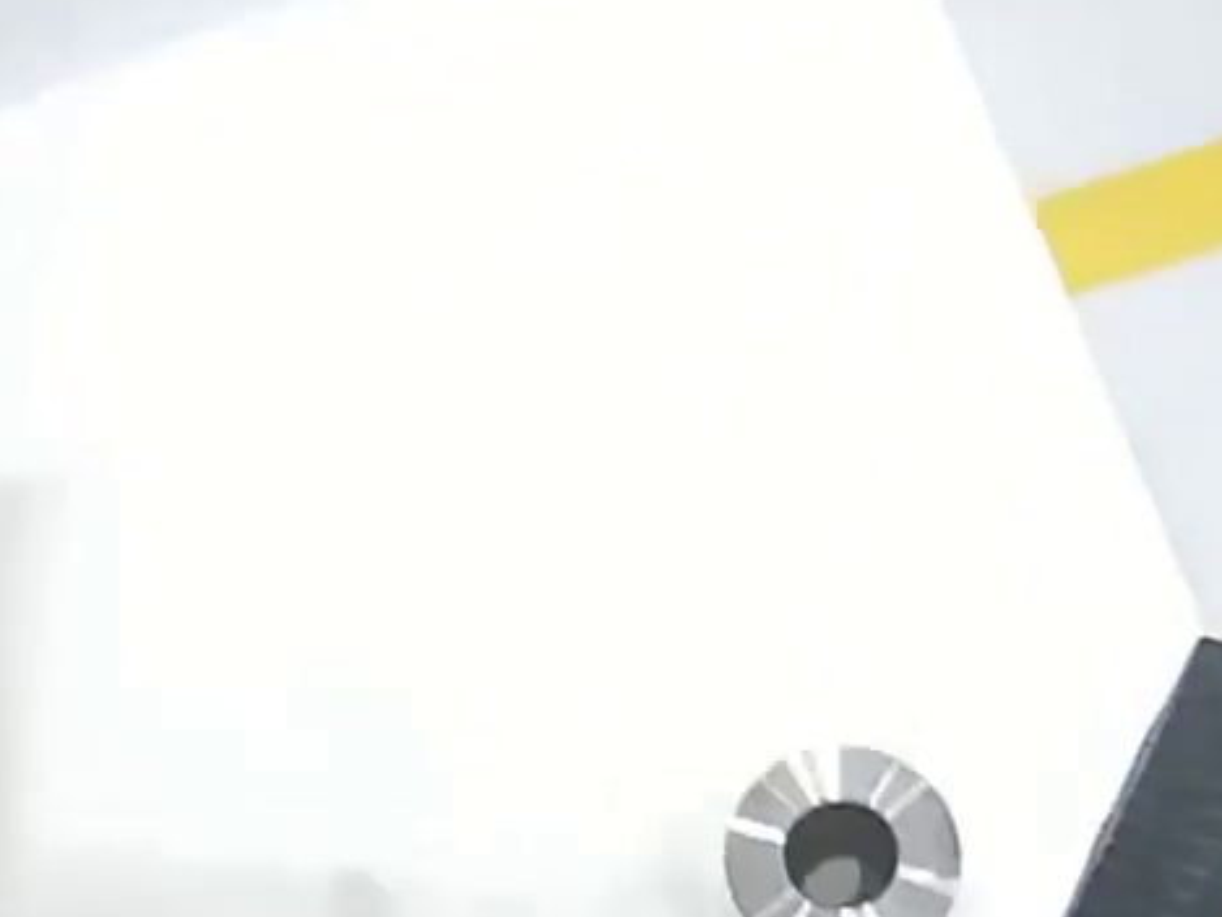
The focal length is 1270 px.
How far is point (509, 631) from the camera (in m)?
0.297
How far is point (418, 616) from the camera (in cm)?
30.4
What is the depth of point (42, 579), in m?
0.333
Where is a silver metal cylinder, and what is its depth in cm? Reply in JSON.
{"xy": [845, 858], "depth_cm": 21.9}
